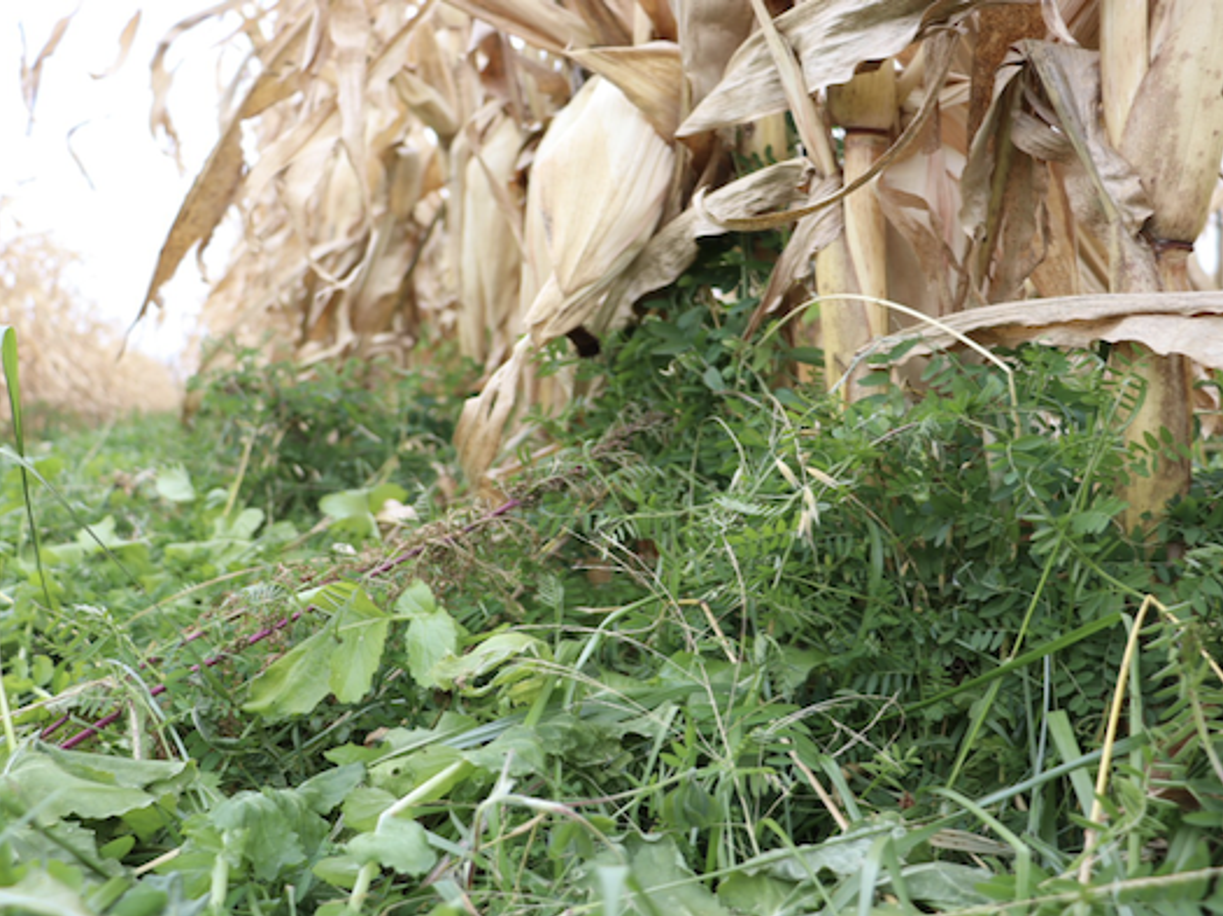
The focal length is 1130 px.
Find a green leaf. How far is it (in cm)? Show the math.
Location: (68, 791)
Endpoints: (1, 777), (152, 802)
Span in the image = √((152 - 1)² + (802 - 777)²) = 153 px
True span ≈ 7.7 cm
Depth = focal length · true span / span in the image = 1130 · 7.7 / 153 = 56.9 cm
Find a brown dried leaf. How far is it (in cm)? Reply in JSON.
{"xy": [1130, 322], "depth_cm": 61.9}
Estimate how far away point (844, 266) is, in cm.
82.2
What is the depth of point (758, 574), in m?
0.648
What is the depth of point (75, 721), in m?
0.674
